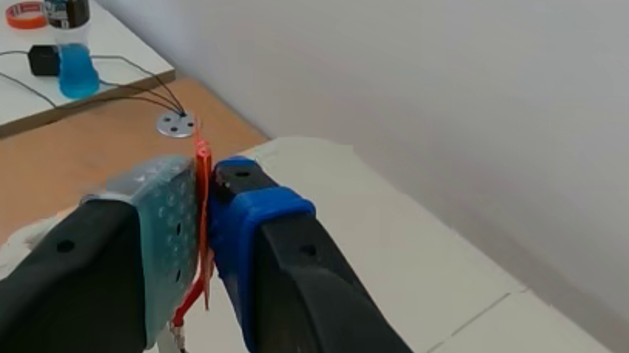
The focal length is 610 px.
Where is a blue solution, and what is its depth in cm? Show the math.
Pixel: (77, 73)
Edge pixels: (79, 43), (79, 97)
Size in the image = 97 - 43 = 54 px
Physical size ≈ 9.3 cm
Distance = focal length · physical size / size in the image = 610 · 9.3 / 54 = 105.1 cm
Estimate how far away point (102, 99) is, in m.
1.059
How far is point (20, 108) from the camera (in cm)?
101.0
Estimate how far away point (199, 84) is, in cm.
110.6
